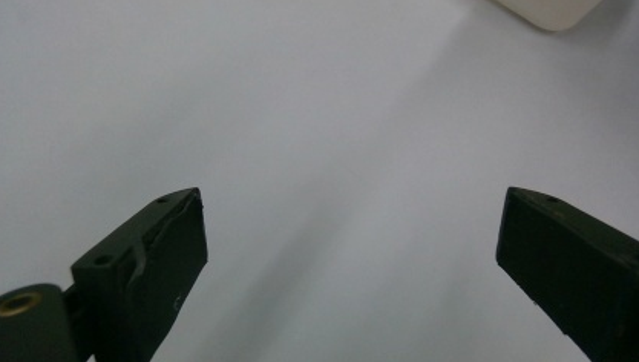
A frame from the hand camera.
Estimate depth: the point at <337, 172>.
189 millimetres
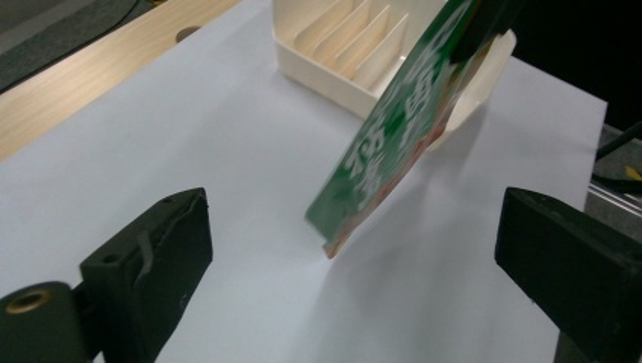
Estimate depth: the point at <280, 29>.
355 millimetres
